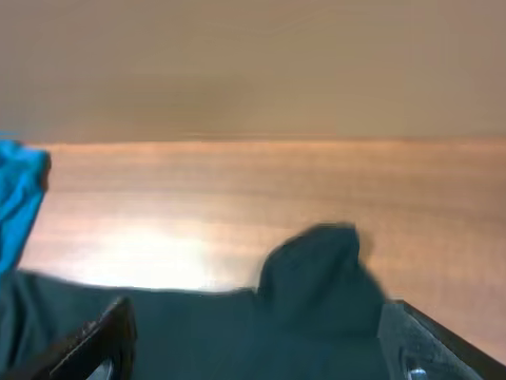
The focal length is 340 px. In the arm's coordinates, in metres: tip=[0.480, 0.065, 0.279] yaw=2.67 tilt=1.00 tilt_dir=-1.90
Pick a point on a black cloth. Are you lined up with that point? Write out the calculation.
Black cloth: pixel (312, 301)
Going straight down, the gripper lands at: (330, 376)
Offset right in the image ~ -0.012 m
Offset up in the image ~ 0.070 m
Image right, in the arm's axes = (cos(yaw), sin(yaw)) = (cos(2.67), sin(2.67)) = (-0.891, 0.454)
Image up, in the arm's axes = (-sin(yaw), cos(yaw)) = (-0.454, -0.891)
Move = offset right * image right + offset up * image up = -0.012 * (-0.891, 0.454) + 0.070 * (-0.454, -0.891) = (-0.021, -0.068) m
New position = tip + move = (0.480, 0.065) + (-0.021, -0.068) = (0.459, -0.003) m
Distance to move = sqrt((-0.021)**2 + (-0.068)**2) = 0.071 m
Lined up (within 0.02 m)? 0.071 >= 0.02, so no
